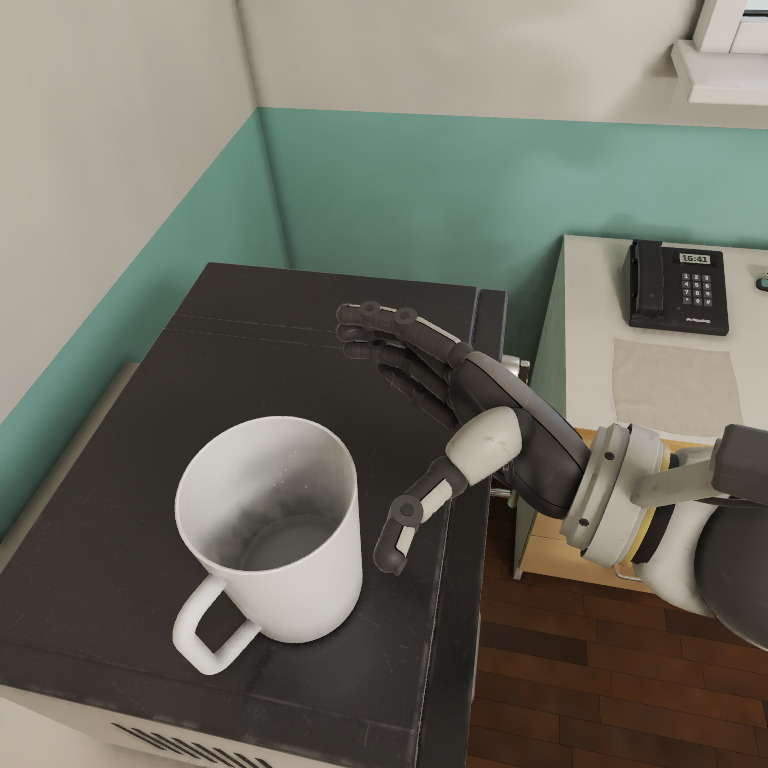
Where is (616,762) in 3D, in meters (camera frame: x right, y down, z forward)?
(0.534, 0.870, 1.296)

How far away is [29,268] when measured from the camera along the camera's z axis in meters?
0.73

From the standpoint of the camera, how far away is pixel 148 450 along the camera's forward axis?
0.49 metres

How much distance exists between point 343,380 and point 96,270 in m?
0.53

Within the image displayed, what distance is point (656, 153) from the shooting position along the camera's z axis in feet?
4.01

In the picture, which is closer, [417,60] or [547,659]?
[417,60]

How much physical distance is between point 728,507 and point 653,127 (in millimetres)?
1197

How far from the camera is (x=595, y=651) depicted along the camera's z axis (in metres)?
1.45

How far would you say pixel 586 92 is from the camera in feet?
3.81

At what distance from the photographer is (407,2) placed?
110.5 centimetres

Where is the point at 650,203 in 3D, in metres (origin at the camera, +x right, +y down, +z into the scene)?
(0.617, -0.418, 1.306)

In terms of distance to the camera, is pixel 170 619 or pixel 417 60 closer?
pixel 170 619

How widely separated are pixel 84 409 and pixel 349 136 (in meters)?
0.87

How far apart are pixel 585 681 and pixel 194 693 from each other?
1335 millimetres

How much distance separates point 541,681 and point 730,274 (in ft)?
3.52

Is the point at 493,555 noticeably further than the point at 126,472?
Yes

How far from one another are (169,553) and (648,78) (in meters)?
1.22

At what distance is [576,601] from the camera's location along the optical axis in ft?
5.05

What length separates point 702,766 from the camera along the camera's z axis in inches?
50.55

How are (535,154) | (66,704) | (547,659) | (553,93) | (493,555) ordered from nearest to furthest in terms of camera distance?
1. (66,704)
2. (553,93)
3. (535,154)
4. (547,659)
5. (493,555)

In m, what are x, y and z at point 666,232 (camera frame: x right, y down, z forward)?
(0.677, -0.363, 1.352)

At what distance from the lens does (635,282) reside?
1190mm

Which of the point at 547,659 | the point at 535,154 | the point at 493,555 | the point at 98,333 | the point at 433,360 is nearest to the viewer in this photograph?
the point at 433,360
